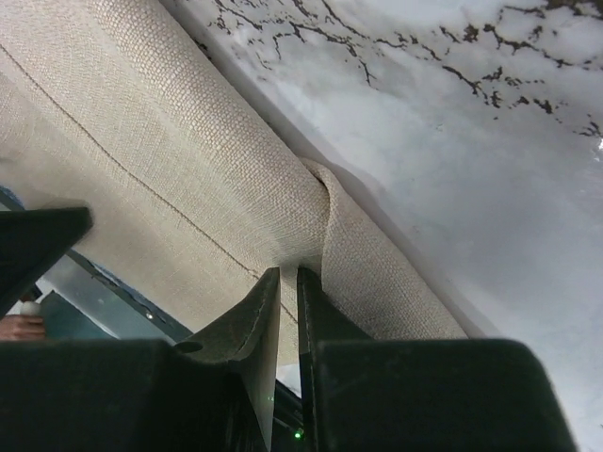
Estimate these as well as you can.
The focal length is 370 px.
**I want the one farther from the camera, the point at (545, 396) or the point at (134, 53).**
The point at (134, 53)

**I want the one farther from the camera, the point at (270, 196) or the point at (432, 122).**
The point at (270, 196)

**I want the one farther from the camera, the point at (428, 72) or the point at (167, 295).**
The point at (167, 295)

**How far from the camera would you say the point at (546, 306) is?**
4in

